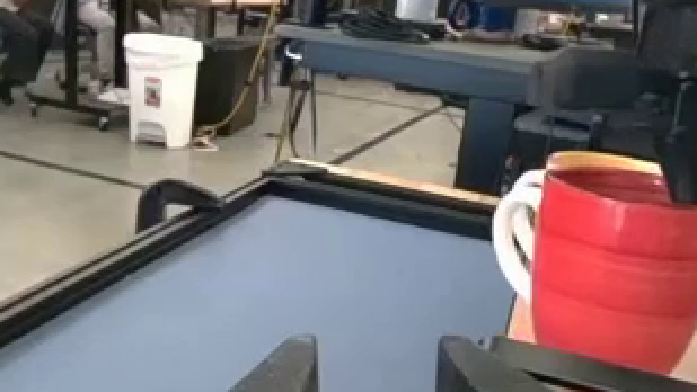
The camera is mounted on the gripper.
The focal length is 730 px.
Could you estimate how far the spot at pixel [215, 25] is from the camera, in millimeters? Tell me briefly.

The range from the camera to the spot at pixel [215, 25] is 4377 mm.

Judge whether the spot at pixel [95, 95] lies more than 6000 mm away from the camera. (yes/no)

No

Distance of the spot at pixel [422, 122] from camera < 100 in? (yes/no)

No

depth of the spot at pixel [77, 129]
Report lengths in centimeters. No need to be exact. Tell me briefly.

Measured from the camera, the spot at pixel [77, 129] is 386 cm away.

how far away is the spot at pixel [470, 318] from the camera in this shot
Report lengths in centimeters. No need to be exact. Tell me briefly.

The z-distance from the camera to the spot at pixel [470, 318] is 57 cm.

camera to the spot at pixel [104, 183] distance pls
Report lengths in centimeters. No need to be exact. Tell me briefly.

The spot at pixel [104, 183] lies at roughly 306 cm from the camera.

